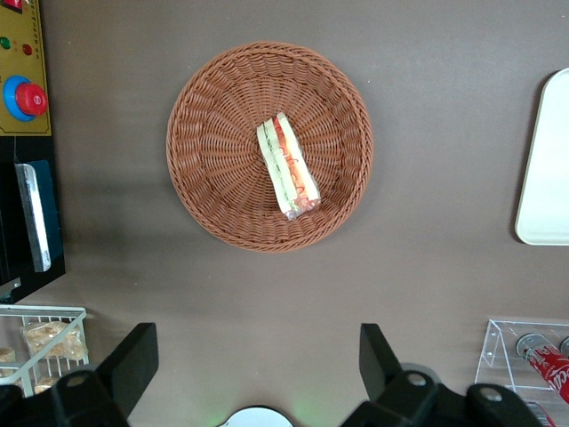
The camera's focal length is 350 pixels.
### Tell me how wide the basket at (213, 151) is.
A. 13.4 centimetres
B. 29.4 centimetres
B.

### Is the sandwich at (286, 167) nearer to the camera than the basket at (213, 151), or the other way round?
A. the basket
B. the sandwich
B.

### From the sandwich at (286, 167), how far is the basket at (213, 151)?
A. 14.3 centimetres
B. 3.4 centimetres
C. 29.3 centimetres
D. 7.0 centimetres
A.

